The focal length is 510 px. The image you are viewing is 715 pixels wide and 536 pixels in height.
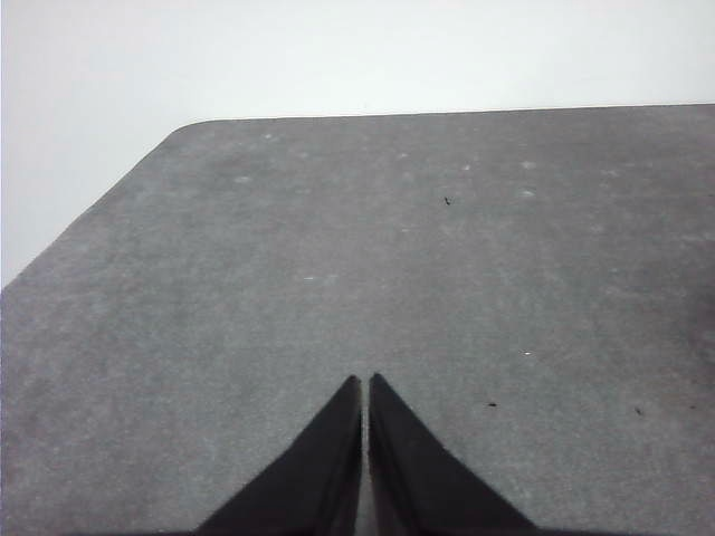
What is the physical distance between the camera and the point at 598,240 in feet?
1.316

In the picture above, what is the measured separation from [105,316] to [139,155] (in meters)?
0.461

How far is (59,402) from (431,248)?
0.879 ft

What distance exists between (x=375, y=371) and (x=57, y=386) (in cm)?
18.2

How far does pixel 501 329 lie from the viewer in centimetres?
31.6

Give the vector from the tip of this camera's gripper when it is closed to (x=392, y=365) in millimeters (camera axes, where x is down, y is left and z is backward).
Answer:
(27, -15, -171)

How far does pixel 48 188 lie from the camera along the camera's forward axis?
75.9 centimetres

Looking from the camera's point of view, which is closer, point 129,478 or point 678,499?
point 678,499

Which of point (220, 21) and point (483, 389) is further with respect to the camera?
point (220, 21)

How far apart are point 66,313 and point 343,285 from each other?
0.191 meters

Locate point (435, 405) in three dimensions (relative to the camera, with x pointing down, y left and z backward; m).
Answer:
(0.073, -0.037, -0.268)

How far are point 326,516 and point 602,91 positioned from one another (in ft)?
2.424

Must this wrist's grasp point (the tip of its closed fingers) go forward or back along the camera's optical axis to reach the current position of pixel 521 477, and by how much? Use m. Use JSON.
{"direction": "forward", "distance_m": 0.108}

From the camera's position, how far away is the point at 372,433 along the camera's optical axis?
10.7 cm

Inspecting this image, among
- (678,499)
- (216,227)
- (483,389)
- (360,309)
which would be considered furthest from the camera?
(216,227)

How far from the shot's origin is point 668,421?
253 millimetres

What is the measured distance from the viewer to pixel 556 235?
1.348 feet

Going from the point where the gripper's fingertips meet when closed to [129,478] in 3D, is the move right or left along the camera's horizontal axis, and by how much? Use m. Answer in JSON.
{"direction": "left", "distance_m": 0.112}

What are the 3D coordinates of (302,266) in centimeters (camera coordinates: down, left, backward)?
(-0.2, 4.9, -38.8)

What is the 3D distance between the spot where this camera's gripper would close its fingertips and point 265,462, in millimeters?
145

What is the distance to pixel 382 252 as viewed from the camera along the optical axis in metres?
0.401

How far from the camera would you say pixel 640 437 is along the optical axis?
0.808 feet

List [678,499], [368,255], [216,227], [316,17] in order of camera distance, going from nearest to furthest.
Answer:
[678,499] < [368,255] < [216,227] < [316,17]

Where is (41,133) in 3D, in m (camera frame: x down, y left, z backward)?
(-0.190, 0.454, -0.715)

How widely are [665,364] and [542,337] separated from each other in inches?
2.59

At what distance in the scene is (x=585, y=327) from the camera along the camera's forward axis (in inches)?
12.40

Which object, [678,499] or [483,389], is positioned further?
[483,389]
